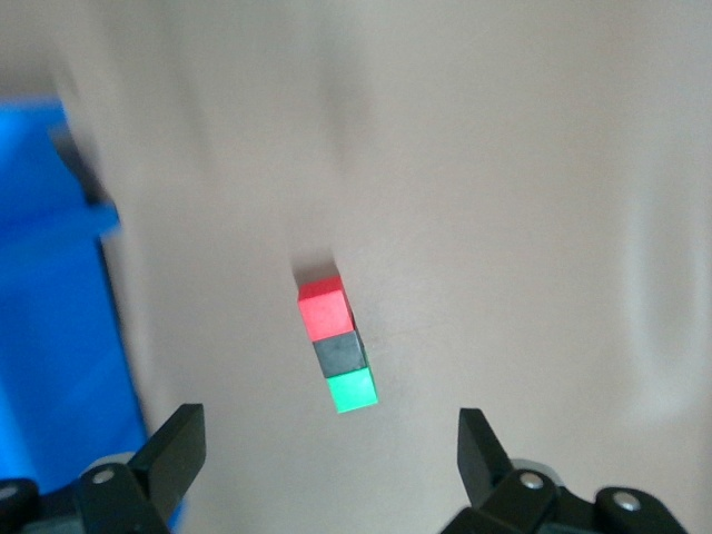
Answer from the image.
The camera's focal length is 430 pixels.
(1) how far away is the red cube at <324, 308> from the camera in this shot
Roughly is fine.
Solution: About 33cm.
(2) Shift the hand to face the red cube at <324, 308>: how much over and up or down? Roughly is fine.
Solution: 2cm to the left and 2cm up.
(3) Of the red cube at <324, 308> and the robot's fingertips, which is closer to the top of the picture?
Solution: The red cube at <324, 308>.
